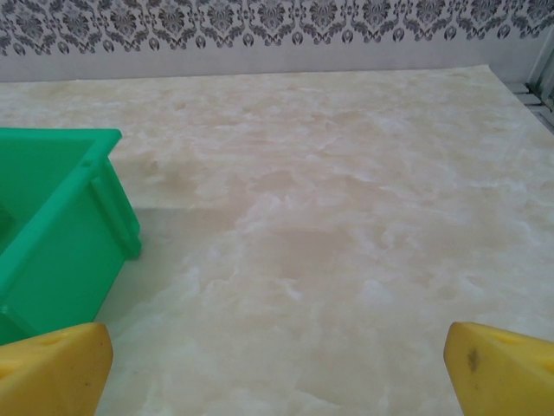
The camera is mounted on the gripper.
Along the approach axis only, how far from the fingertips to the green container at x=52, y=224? Still 6.4 centimetres.
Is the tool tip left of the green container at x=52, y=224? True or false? false
